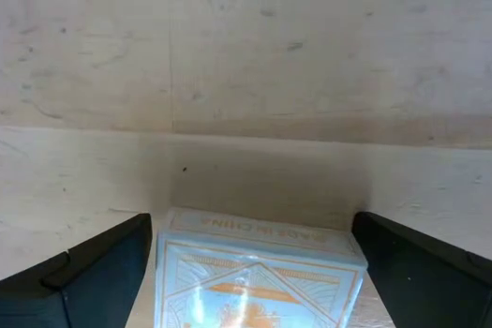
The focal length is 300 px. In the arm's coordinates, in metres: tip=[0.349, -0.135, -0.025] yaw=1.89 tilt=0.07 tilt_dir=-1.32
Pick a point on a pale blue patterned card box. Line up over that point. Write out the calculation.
Pale blue patterned card box: at (260, 285)
Spot straight below the gripper: (258, 224)
Gap right in the image ≈ 0.001 m
Gap up in the image ≈ -0.007 m
Image right, in the arm's axes = (cos(yaw), sin(yaw)) = (cos(1.89), sin(1.89)) = (-0.314, 0.949)
Image up, in the arm's axes = (-sin(yaw), cos(yaw)) = (-0.949, -0.314)
Move = gap right · image right + gap up · image up = 0.001 · (-0.314, 0.949) + (-0.007) · (-0.949, -0.314) = (0.006, 0.003) m
Goal = tip + move = (0.349, -0.135) + (0.006, 0.003) = (0.355, -0.132) m
Length of the move = √(0.006² + 0.003²) = 0.007 m
Lined up before moving (within 0.02 m)? 0.007 < 0.02, so yes
